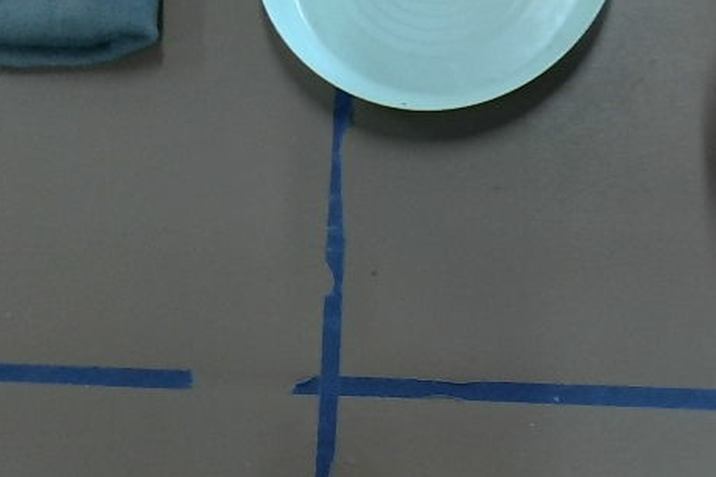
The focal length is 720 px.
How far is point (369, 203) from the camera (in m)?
0.368
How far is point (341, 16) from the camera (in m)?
0.372
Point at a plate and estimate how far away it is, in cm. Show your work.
Location: (403, 27)
Edges: (277, 29), (586, 29)
Span in the image = 586 - 277 = 309 px
Actual span ~ 15.4 cm
Depth = focal length * actual span / span in the image = 720 * 15.4 / 309 = 35.9 cm
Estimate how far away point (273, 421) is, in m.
0.365
